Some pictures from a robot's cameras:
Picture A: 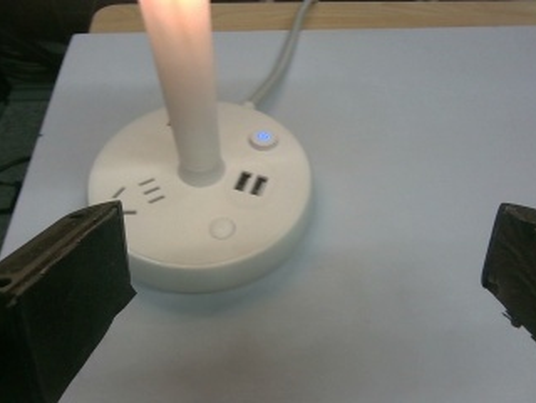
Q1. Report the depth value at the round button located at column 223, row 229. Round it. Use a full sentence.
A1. Along the camera's viewing axis, the round button located at column 223, row 229 is 17 centimetres out.

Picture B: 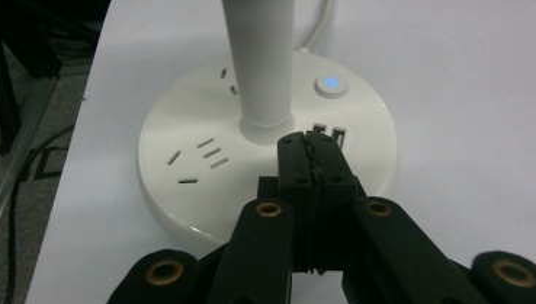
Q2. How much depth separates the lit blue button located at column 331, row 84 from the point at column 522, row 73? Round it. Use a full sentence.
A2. How much farther the point at column 522, row 73 is than the lit blue button located at column 331, row 84 from the camera: 5 centimetres.

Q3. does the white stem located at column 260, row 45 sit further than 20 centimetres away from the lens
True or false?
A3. false

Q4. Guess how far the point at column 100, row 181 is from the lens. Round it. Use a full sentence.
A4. Judging by eye, the point at column 100, row 181 is 17 centimetres from the camera.

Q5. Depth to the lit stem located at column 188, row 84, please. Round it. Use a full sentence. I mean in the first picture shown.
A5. Seen from the camera, the lit stem located at column 188, row 84 lies at a depth of 14 centimetres.

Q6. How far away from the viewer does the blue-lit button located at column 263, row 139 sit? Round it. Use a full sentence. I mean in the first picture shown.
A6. The depth of the blue-lit button located at column 263, row 139 is 21 centimetres.

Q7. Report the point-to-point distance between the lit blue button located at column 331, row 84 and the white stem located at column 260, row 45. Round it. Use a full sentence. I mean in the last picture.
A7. The Euclidean distance from the lit blue button located at column 331, row 84 to the white stem located at column 260, row 45 measures 6 centimetres.

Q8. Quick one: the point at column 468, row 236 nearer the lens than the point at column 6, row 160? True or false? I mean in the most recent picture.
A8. true

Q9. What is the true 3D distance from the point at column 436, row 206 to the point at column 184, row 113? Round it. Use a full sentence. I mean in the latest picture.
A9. Taking depth into account, the point at column 436, row 206 and the point at column 184, row 113 are 13 centimetres apart.

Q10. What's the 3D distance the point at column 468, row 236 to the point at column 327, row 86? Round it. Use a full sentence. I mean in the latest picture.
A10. The distance separating the point at column 468, row 236 and the point at column 327, row 86 is roughly 9 centimetres.

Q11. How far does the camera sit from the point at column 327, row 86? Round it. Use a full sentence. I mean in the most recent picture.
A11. The range from the camera to the point at column 327, row 86 is 15 centimetres.

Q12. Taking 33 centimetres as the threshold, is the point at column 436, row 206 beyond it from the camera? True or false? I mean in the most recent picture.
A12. false

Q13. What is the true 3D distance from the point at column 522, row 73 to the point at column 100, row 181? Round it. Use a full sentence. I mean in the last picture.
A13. The vector from the point at column 522, row 73 to the point at column 100, row 181 has a length of 27 centimetres.

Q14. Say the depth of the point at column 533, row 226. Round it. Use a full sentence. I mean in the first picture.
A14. From where the picture was taken, the point at column 533, row 226 is about 7 centimetres away.

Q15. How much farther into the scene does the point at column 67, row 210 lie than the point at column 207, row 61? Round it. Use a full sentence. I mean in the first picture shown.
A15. Behind the point at column 207, row 61, at a greater camera distance, sits the point at column 67, row 210, by 7 centimetres.

